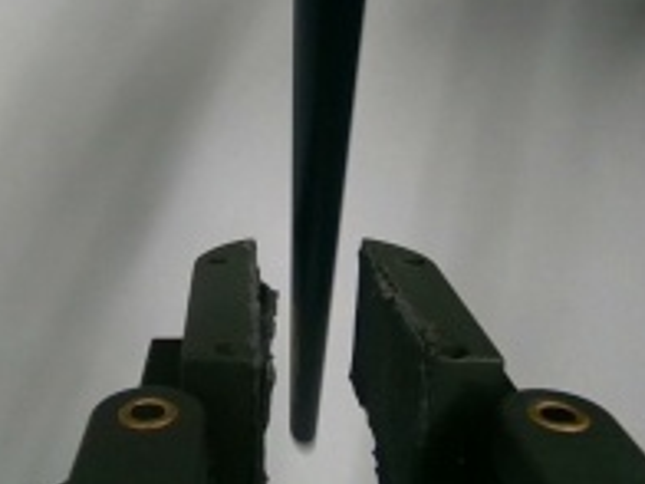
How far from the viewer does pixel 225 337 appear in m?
0.081

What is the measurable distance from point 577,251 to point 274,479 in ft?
0.372

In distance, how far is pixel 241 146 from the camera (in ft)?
0.727

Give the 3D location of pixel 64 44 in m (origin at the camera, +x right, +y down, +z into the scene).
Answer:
(-0.087, -0.067, 0.234)

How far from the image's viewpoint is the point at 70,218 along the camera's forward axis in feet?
0.650

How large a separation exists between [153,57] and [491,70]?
116mm

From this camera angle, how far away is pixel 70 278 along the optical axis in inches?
7.41

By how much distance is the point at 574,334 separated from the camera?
0.204 meters

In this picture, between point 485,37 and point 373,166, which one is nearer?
point 373,166

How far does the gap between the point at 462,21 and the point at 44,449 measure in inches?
7.99

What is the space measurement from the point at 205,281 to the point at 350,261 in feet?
0.371

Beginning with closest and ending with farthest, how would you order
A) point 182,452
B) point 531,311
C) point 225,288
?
point 182,452, point 225,288, point 531,311

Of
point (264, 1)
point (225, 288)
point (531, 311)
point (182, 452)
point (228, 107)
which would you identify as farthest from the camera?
point (264, 1)

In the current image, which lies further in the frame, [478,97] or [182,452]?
[478,97]

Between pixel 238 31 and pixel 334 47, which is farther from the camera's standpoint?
pixel 238 31

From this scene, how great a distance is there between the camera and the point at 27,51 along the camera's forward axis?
23.0 cm

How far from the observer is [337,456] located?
175 millimetres

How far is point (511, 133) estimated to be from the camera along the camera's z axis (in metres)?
0.241

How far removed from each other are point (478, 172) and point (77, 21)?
14.4cm

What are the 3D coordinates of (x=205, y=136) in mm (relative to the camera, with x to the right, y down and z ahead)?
(-37, -33, 221)

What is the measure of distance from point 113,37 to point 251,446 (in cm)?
19.6

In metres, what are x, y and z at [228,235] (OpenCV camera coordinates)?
(-0.027, -0.002, 0.203)

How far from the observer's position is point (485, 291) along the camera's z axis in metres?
0.207
